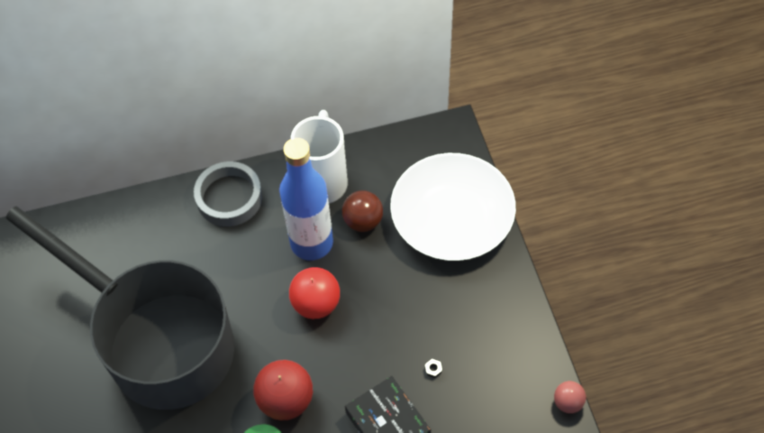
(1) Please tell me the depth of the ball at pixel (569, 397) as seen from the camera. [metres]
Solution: ~1.36 m.
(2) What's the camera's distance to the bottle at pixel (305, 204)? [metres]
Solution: ~1.39 m.
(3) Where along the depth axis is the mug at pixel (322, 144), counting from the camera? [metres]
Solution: ~1.55 m.
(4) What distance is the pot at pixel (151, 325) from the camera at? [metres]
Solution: ~1.46 m.
